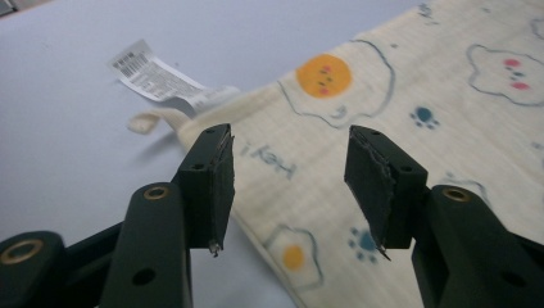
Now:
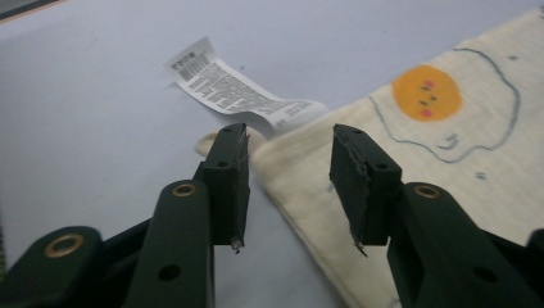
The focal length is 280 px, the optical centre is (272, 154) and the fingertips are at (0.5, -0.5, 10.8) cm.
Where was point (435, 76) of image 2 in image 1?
[332, 62]
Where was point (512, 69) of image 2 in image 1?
[392, 55]
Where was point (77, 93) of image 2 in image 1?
[30, 92]
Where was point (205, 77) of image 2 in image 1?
[145, 73]
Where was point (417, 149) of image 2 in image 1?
[314, 119]
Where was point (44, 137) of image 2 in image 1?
out of view
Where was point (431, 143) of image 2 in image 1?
[325, 113]
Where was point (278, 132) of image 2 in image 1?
[197, 111]
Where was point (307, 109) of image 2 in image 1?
[223, 93]
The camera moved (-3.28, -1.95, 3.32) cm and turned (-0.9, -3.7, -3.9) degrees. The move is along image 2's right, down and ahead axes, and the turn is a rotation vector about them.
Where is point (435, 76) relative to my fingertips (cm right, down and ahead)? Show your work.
In image 1: (332, 62)
Lens distortion: small
Without the rotation = (332, 62) rotated by (0.9, 3.7, 3.9) degrees = (358, 61)
Disparity in x = 358 - 435 = -77 px
Pixels from centre = 358 - 272 = 86 px
Depth = (focal length × move right - pixels from centre × move ahead) / disparity = (280 × (-3.28) - 86 × 3.32) / (-77) = (-918.4 - 285.52) / (-77) = -1203.92 / (-77) = 15.6 cm
Right of the camera = (x - centre x) × depth / focal length = (435 - 272) × 15.6 / 280 = 9.1 cm
Down from the camera = (y - centre y) × depth / focal length = (76 - 154) × 15.6 / 280 = -4.3 cm
Offset = (right, down, depth) - fingertips = (9.1, -4.3, 15.6) - (0.5, -0.5, 10.8) = (8.6, -3.8, 4.8) cm
Between the fingers? no
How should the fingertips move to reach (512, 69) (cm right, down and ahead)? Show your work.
In image 1: (392, 55)
Lens distortion: small
Without the rotation = (392, 55) rotated by (0.9, 3.7, 3.9) degrees = (422, 56)
Disparity in x = 422 - 512 = -90 px
Pixels from centre = 422 - 272 = 150 px
Depth = (focal length × move right - pixels from centre × move ahead) / disparity = (280 × (-3.28) - 150 × 3.32) / (-90) = (-918.4 - 498) / (-90) = -1416.4 / (-90) = 15.7 cm
Right of the camera ≈ 13.6 cm
Down from the camera ≈ -4.8 cm
Offset = (right, down, depth) - fingertips = (13.6, -4.8, 15.7) - (0.5, -0.5, 10.8) = (13.1, -4.3, 4.9) cm
Between the fingers? no
